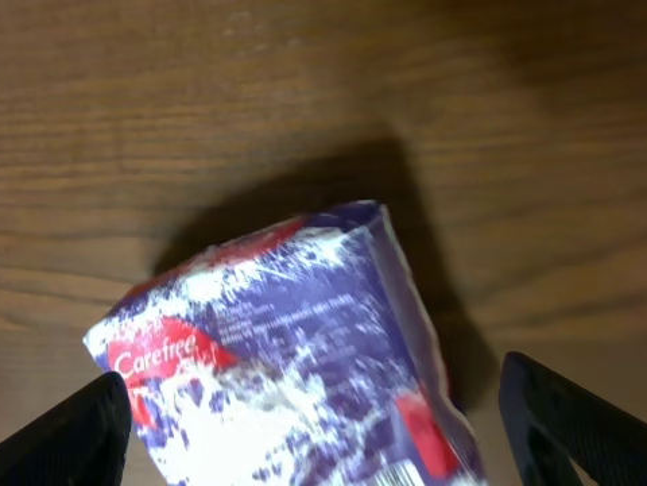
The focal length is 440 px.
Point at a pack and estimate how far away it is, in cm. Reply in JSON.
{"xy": [281, 353], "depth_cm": 15.4}
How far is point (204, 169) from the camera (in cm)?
20.4
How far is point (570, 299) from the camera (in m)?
0.190
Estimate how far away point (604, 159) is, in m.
0.175
